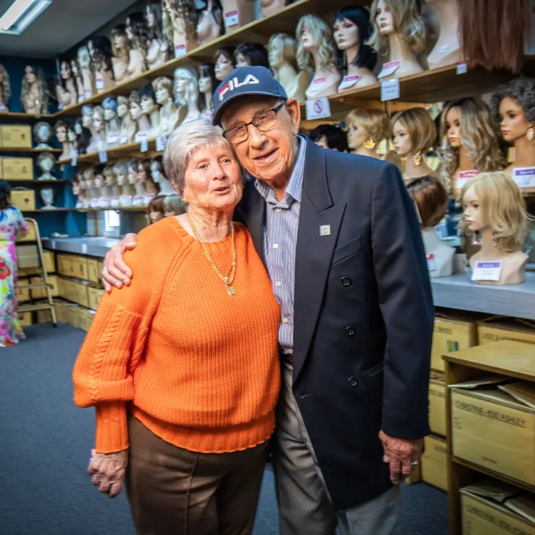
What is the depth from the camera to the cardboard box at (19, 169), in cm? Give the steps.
Edge pixels: (2, 168), (33, 168)
True span across the line of sight ≈ 39.0 cm
Apparent span = 33 − 2 = 31 px
Focal length ≈ 600 px
Depth = focal length × true span ÷ apparent span = 600 × 39.0 ÷ 31 = 754.8 cm
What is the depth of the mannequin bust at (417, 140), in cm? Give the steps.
Edge pixels: (410, 108), (419, 177)
True span across the line of sight ≈ 36.0 cm
Apparent span = √((419 − 410)² + (177 − 108)²) = 70 px
Depth = focal length × true span ÷ apparent span = 600 × 36.0 ÷ 70 = 308.6 cm
